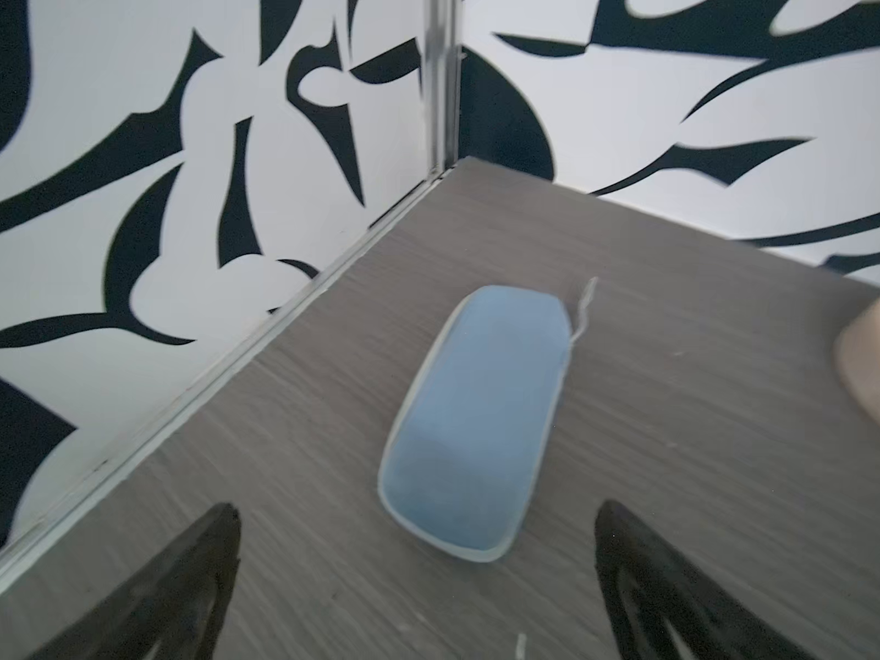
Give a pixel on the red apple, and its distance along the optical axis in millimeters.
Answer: No red apple in this image.
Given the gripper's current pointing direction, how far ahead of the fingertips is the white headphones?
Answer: Can't see any white headphones.
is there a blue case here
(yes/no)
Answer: Yes.
